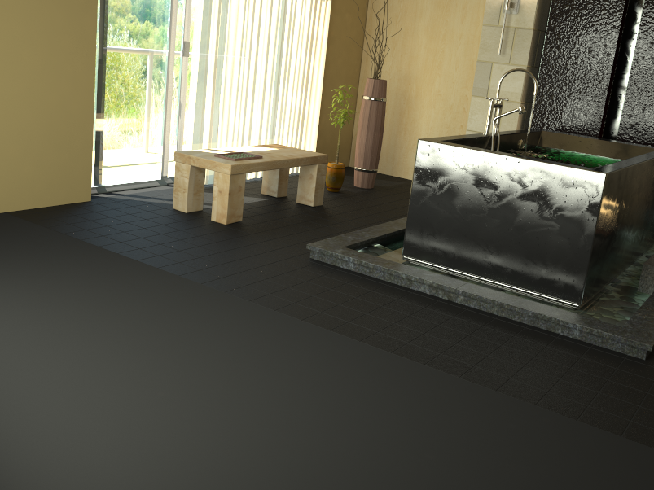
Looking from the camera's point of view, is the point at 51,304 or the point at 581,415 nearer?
the point at 581,415

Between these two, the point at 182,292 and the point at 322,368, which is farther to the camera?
the point at 182,292

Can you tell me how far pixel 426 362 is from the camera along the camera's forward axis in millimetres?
2969

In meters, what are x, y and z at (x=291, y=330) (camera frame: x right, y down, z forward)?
(-0.15, 0.37, 3.14)

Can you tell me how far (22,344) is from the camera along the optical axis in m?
2.73

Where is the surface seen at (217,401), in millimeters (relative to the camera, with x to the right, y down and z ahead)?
(-373, 531, 2475)

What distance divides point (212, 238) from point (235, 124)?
1817mm

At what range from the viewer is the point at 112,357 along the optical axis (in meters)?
2.71

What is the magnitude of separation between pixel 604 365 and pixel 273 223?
2.47 metres

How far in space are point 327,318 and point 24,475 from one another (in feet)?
5.25

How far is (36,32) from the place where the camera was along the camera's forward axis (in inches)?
170

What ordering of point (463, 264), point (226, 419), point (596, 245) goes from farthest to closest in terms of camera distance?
point (463, 264)
point (596, 245)
point (226, 419)

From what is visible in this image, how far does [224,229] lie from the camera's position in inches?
183

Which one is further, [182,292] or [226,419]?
[182,292]

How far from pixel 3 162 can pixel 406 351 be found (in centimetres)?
280

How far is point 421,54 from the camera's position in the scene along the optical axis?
22.8 ft

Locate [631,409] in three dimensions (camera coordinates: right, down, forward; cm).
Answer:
(116, 62, 276)

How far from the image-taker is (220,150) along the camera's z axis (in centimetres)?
513

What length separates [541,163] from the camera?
3.75 m

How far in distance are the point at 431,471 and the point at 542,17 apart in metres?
4.94

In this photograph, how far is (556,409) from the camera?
268 cm

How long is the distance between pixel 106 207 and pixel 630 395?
3421 millimetres

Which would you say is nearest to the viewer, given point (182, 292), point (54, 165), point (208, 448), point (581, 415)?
point (208, 448)
